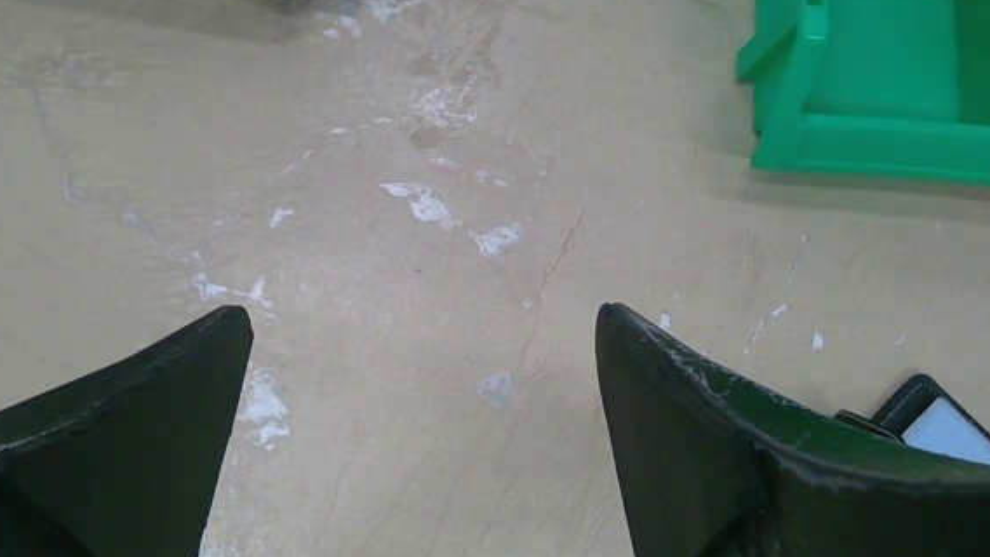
Q: How big is the sideways gap from the hand to the green bin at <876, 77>, and which way in cm? Reply in plain English.
A: Centering the tool tip on the green bin calls for a sideways translation of 21.8 cm right.
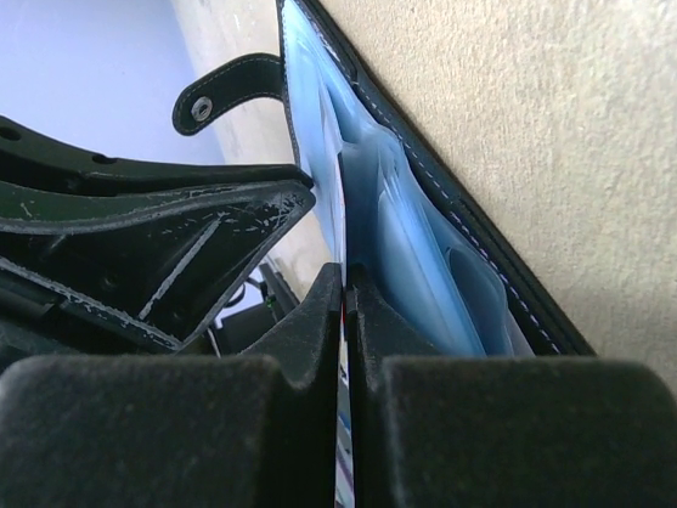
Q: How big is the sideways gap from the hand to the card holder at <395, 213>, and which way in cm? Reply in plain English.
A: Centering the tool tip on the card holder calls for a sideways translation of 1.2 cm right.
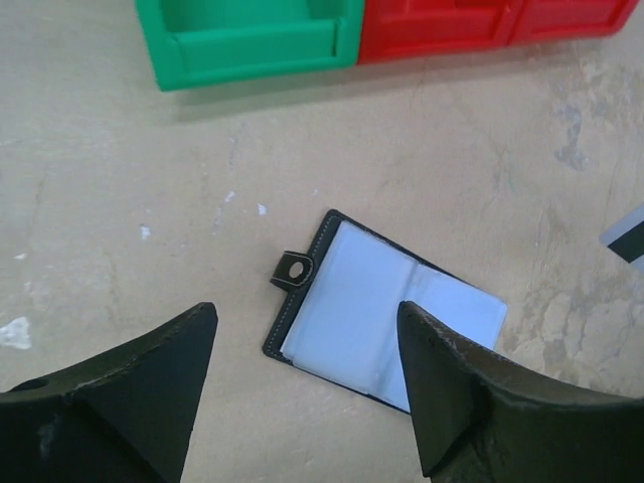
Q: How big is the sideways gap from the hand to the green bin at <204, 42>, and which way in cm? Reply in plain English.
A: Centering the tool tip on the green bin calls for a sideways translation of 5.6 cm left.
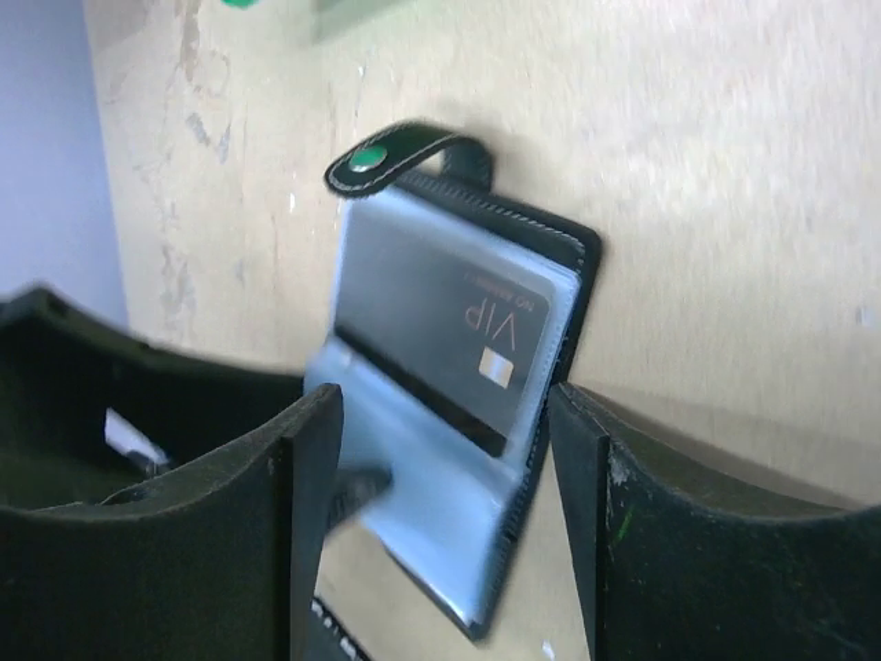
Q: How big is the sideways gap from the hand to the card holder at <463, 288>, and which way in cm? Reply in plain English.
A: Centering the tool tip on the card holder at <463, 288> calls for a sideways translation of 0.5 cm right.
